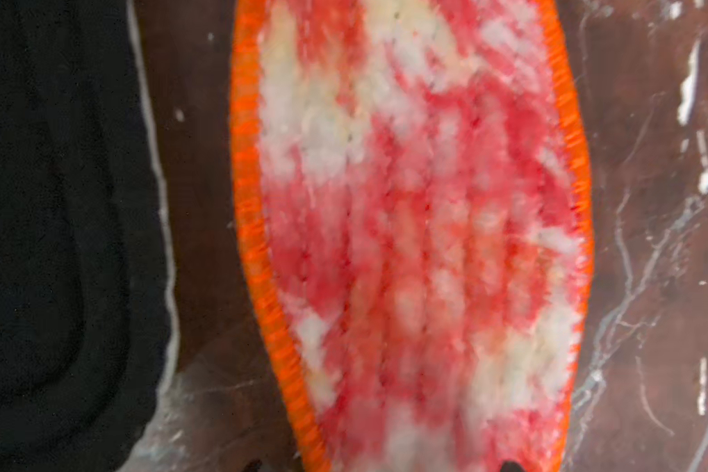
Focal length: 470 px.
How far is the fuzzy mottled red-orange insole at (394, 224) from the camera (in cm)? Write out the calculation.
Real size ≈ 7.4 cm
Edges: (237, 230), (590, 217)
Size in pixels = √((590 - 237)² + (230 - 217)²) = 353 px
Distance = focal length · real size / size in pixels = 470 · 7.4 / 353 = 9.9 cm
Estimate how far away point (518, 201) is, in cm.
10.0
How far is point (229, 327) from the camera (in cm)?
9.8
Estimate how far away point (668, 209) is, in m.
0.117
